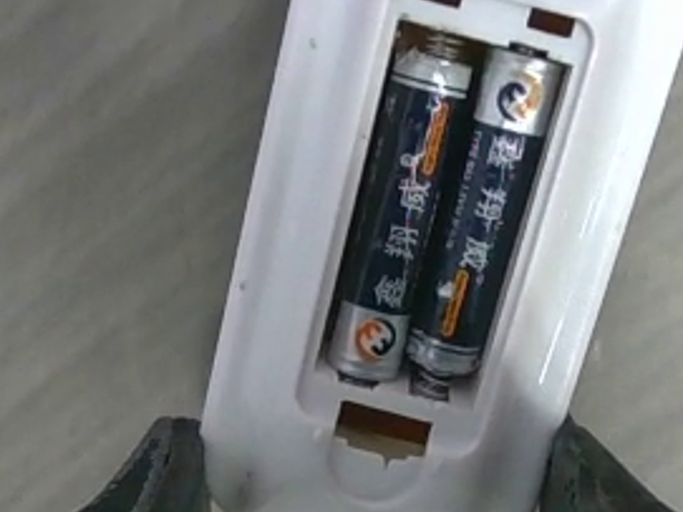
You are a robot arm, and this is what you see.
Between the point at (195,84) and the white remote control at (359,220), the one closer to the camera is the white remote control at (359,220).
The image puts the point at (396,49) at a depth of 5 inches.
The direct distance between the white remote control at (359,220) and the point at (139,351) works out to 2 inches.
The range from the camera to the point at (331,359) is 5 inches.
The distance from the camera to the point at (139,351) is 6 inches.
